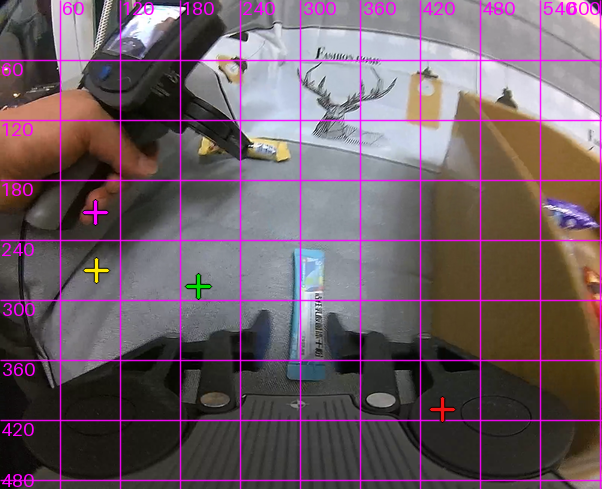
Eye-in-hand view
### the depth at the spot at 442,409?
about 4.9 cm

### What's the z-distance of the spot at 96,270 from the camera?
about 21.5 cm

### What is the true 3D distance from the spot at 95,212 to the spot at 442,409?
about 21.6 cm

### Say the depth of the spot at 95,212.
about 15.9 cm

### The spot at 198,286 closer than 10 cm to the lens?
nope

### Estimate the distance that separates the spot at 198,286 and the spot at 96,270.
about 11.2 cm

